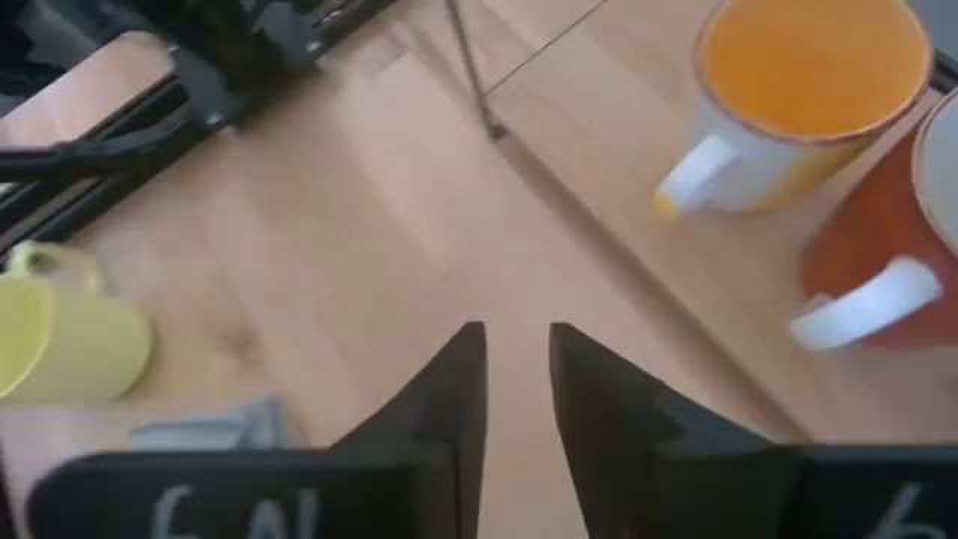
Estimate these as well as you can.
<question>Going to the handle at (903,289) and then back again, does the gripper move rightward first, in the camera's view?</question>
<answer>yes</answer>
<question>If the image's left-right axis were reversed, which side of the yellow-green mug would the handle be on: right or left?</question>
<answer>left</answer>
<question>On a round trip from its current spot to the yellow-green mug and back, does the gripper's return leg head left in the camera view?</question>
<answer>no</answer>
